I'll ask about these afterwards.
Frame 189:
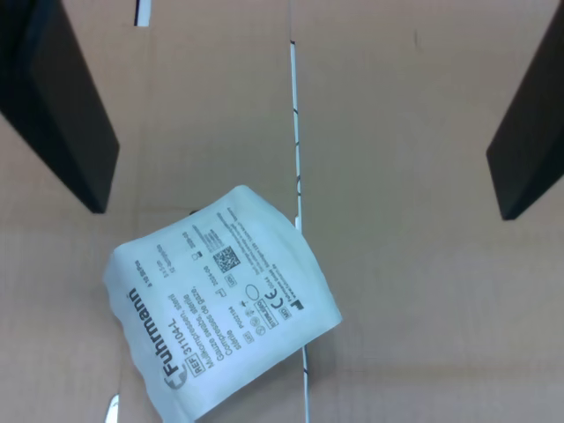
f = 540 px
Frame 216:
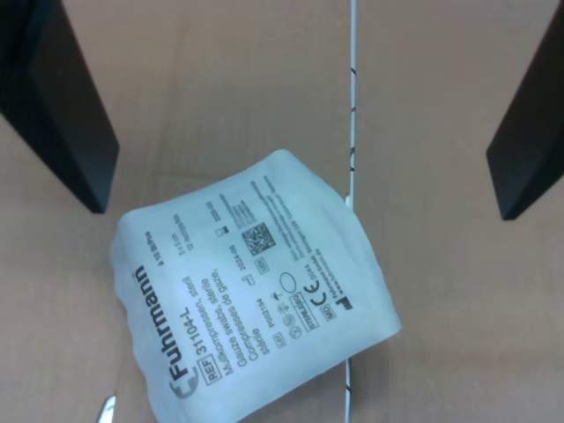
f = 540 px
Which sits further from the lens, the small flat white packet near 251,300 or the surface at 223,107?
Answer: surface at 223,107
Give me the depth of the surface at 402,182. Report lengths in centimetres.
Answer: 21.7
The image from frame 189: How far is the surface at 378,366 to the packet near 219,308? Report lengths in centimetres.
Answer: 7.6
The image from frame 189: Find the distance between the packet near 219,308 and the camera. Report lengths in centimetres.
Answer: 20.9
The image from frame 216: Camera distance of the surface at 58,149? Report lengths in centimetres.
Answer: 9.6
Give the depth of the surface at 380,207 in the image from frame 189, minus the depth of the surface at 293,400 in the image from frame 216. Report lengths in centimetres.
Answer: 8.8
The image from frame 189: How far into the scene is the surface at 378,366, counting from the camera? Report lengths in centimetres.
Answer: 23.5
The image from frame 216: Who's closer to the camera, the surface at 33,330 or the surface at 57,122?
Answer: surface at 57,122
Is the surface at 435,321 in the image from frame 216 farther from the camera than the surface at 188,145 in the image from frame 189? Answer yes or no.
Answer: no
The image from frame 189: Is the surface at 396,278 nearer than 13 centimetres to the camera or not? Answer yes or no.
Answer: no
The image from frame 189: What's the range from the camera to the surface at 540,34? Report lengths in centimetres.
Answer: 33.3
